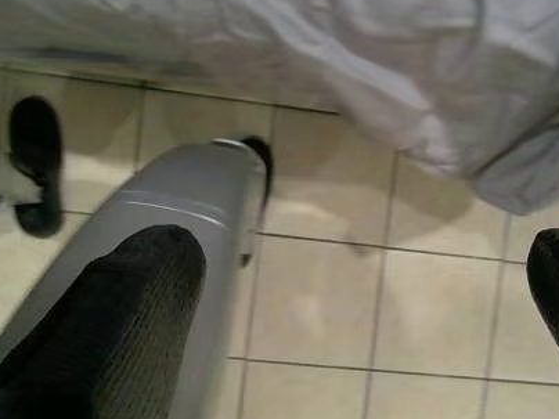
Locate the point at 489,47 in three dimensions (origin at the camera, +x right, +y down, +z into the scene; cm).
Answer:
(15.1, -11.7, 38.7)

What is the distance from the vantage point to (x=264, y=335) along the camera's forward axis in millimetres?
803

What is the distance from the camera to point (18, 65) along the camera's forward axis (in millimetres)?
737

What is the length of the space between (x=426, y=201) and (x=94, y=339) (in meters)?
0.750

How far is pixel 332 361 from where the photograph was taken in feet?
2.655

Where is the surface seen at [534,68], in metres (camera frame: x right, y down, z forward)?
(0.189, -0.104, 0.393)

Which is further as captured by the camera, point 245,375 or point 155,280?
point 245,375

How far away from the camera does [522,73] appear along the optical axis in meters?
0.400

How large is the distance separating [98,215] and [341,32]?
0.739 feet

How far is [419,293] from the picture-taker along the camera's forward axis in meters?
0.793

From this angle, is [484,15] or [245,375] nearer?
[484,15]

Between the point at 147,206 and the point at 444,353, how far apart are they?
664 mm

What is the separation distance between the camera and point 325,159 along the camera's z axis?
0.772 meters

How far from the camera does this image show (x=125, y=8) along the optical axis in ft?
1.234

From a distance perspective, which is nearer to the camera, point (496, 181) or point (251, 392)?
point (496, 181)

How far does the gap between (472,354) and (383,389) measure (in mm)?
142

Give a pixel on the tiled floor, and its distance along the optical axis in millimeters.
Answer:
[414,295], 793 millimeters

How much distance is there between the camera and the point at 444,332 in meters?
0.800
